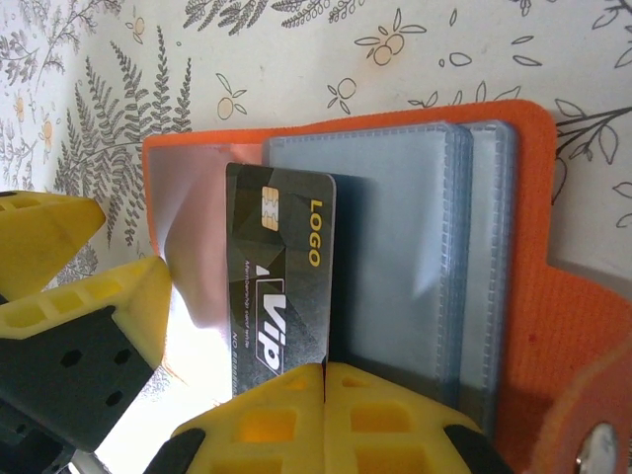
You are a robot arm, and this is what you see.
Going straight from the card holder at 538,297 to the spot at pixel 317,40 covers 3.5 inches.
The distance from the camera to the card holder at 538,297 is 2.8 inches.
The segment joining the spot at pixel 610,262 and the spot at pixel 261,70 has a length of 4.3 inches.
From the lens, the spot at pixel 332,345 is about 3.8 inches away.
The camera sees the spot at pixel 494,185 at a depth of 2.8 inches.
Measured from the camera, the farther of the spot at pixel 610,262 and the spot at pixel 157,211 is the spot at pixel 157,211.
